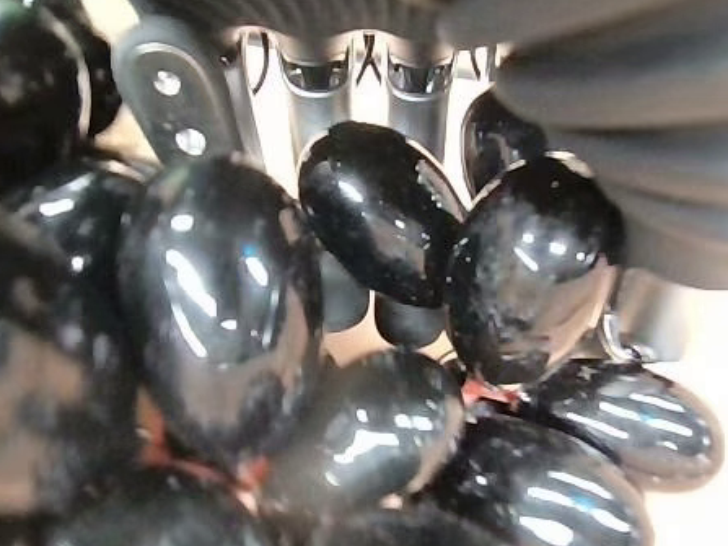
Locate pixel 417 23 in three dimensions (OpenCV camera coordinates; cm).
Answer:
(0.7, -3.2, 7.1)

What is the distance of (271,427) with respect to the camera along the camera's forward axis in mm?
66

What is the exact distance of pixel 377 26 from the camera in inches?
2.92

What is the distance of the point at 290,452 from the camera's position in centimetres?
6.8

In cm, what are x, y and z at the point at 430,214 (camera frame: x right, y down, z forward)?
(1.1, -0.9, 8.2)

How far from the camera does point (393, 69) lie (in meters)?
0.114

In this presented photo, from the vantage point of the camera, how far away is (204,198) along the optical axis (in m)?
0.063

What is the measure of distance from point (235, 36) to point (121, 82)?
18 millimetres

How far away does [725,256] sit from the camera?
0.201 ft

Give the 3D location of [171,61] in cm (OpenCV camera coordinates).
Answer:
(-2.7, -3.0, 8.2)

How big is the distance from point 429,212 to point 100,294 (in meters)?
0.047

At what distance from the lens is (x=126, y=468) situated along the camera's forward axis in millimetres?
64

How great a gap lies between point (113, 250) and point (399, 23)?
4.7 centimetres

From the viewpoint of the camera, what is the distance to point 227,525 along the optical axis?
60 millimetres

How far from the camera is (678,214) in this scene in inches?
2.33

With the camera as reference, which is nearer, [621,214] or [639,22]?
[639,22]

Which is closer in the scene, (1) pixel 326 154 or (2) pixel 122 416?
(2) pixel 122 416

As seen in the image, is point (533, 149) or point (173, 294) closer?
point (173, 294)

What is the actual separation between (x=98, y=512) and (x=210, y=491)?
13 millimetres

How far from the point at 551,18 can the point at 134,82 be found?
0.061 meters

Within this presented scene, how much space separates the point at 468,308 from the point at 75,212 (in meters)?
0.052
